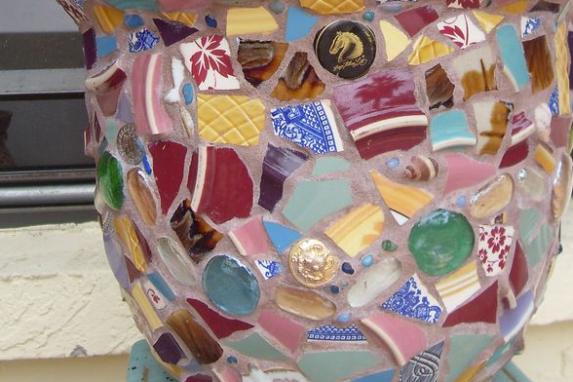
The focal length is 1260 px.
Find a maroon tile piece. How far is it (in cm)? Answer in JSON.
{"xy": [381, 112], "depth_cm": 59.6}
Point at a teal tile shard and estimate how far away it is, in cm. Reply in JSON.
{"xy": [336, 365], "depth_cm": 60.4}
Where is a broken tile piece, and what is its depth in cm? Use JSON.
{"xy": [308, 126], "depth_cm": 59.5}
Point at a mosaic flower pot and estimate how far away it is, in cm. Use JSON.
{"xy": [333, 162], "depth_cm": 59.5}
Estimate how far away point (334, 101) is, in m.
0.595
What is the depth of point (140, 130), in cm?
62.4
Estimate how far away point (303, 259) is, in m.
0.594
